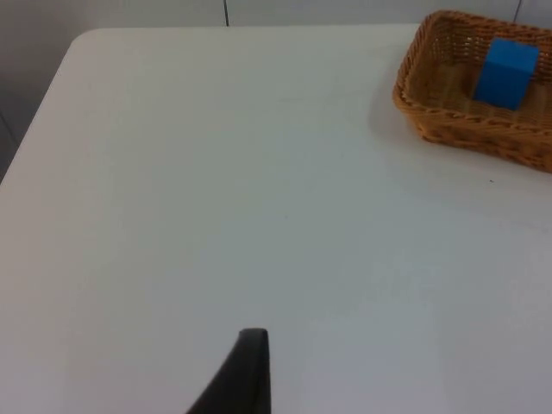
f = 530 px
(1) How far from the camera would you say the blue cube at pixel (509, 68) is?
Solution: 55.3 centimetres.
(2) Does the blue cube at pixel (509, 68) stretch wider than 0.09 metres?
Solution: No.
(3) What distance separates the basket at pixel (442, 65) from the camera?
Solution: 64.2 centimetres.
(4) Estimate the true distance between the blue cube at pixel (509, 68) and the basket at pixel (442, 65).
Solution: 10.2 centimetres.
